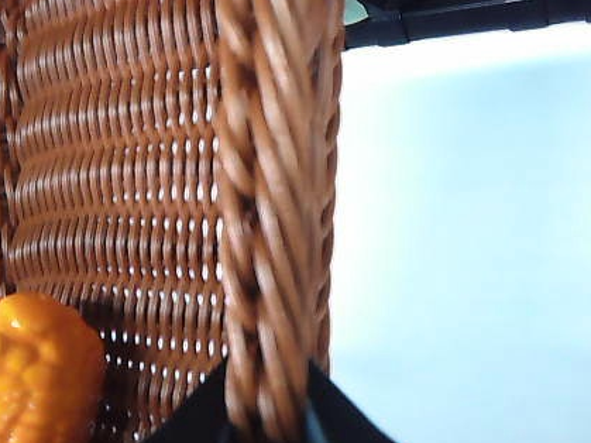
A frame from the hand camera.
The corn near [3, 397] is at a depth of 17cm.
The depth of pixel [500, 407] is 33cm.
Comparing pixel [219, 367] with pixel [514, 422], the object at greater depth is pixel [514, 422].
